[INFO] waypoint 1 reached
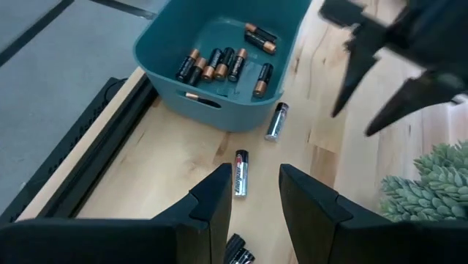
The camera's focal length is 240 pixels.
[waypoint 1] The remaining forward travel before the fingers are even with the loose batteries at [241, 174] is twelve centimetres.
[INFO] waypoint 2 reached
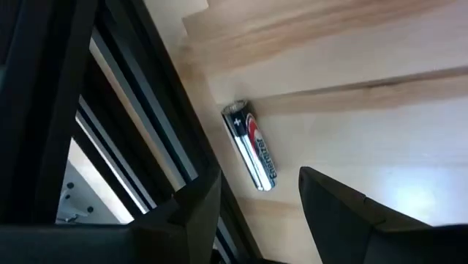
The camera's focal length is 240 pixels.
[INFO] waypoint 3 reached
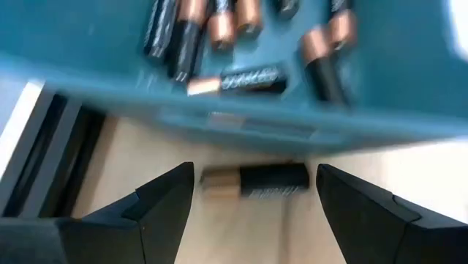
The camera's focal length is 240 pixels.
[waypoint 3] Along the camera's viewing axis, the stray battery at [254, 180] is eleven centimetres out.
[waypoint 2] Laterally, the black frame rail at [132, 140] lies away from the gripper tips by seven centimetres left.
